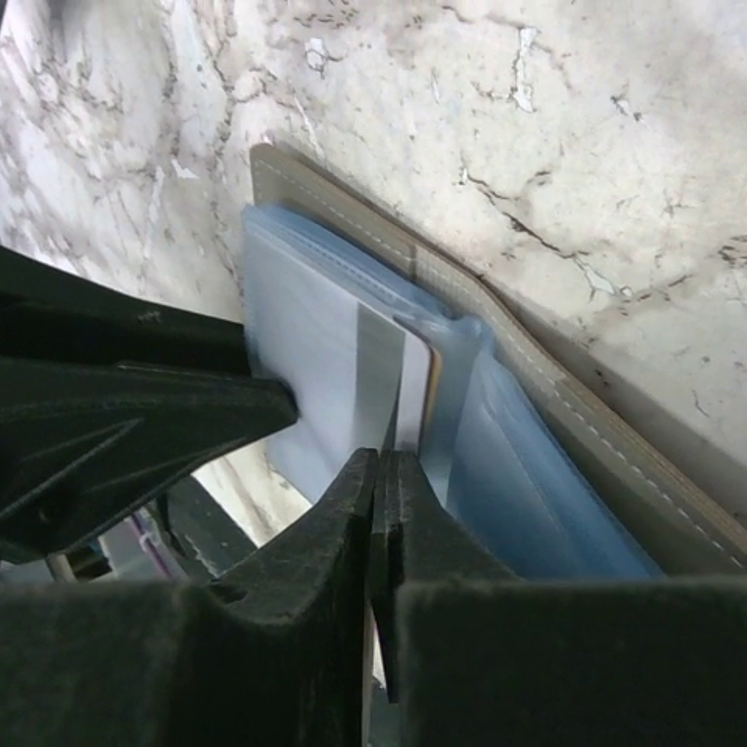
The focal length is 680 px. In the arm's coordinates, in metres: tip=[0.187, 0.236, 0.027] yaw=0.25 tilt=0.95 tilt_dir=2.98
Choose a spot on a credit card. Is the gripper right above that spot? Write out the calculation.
Credit card: pixel (414, 397)
Spot straight below the gripper: (441, 433)
Gap right in the image ≈ 0.006 m (as if seen from straight overhead; perspective puts the point's pixel left of the landing spot)
Gap up in the image ≈ 0.018 m
Image right, in the arm's axes = (cos(yaw), sin(yaw)) = (cos(0.25), sin(0.25)) = (0.969, 0.247)
Image up, in the arm's axes = (-sin(yaw), cos(yaw)) = (-0.247, 0.969)
Move = gap right * image right + gap up * image up = 0.006 * (0.969, 0.247) + 0.018 * (-0.247, 0.969) = (0.001, 0.019) m
Goal = tip + move = (0.187, 0.236) + (0.001, 0.019) = (0.188, 0.255) m
Length of the move = sqrt(0.001^2 + 0.019^2) = 0.019 m
Lined up (within 0.02 m)? 0.019 < 0.02, so yes
